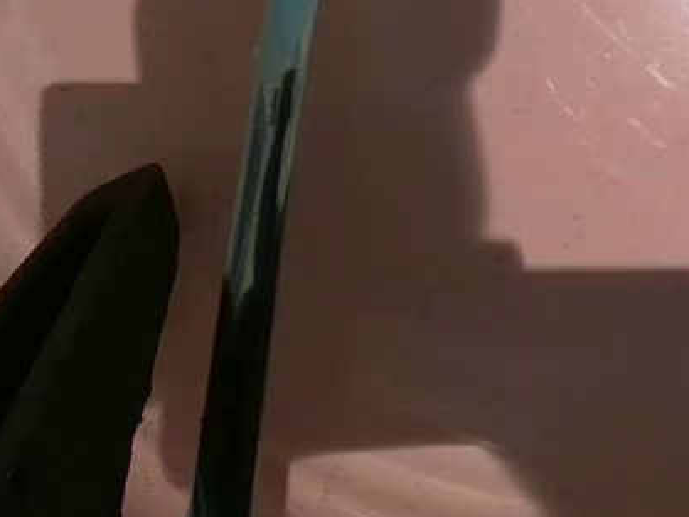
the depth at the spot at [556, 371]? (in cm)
Roughly 12.8 cm.
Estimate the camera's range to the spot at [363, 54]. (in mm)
Roughly 122 mm.
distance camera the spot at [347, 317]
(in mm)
Roughly 130 mm.
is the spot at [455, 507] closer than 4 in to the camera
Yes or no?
No.
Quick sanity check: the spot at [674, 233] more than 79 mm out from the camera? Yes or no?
Yes.
